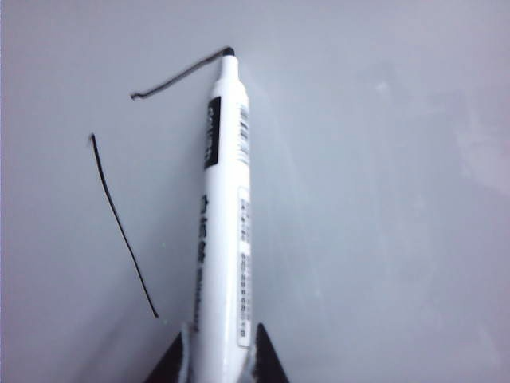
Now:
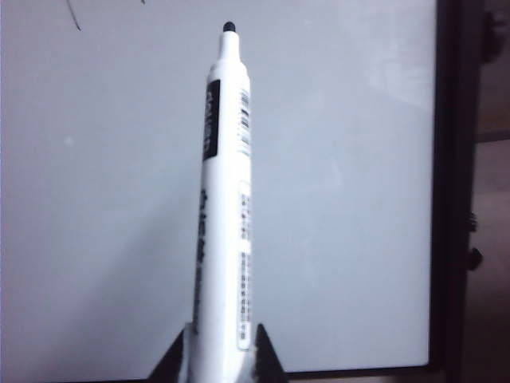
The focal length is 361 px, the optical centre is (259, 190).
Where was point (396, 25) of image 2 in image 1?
out of view
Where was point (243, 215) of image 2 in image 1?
moved
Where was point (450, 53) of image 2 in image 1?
out of view
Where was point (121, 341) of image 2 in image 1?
out of view
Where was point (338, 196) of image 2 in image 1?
out of view
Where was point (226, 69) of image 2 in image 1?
moved
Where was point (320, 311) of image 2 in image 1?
out of view
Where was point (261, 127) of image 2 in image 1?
out of view
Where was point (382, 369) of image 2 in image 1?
out of view
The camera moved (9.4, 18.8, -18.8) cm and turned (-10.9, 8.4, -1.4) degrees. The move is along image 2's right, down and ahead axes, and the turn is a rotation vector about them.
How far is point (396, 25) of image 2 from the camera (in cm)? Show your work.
Same point in image 1: out of view, so can't triangulate
Depth ≈ 34.7 cm
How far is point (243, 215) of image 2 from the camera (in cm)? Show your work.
Same point in image 1: it moved, so can't triangulate
Depth ≈ 9.6 cm
